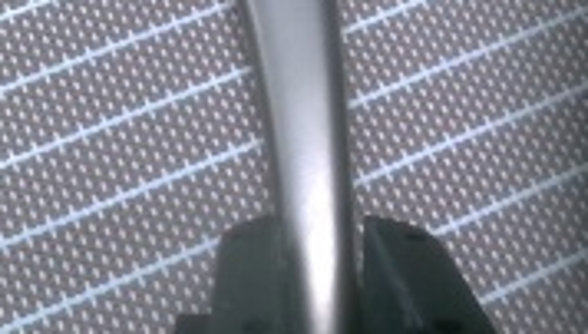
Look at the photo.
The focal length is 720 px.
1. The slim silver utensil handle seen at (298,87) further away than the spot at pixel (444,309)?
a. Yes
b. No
a. Yes
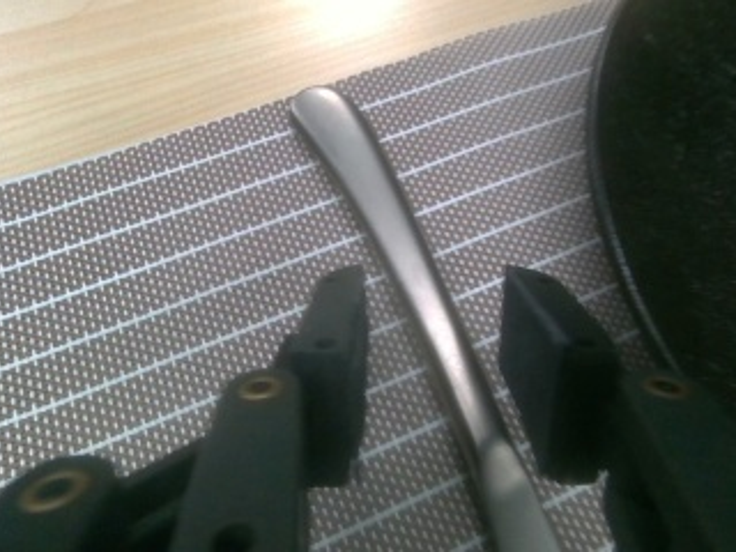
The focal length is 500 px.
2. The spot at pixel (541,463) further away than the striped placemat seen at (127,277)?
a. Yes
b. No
b. No
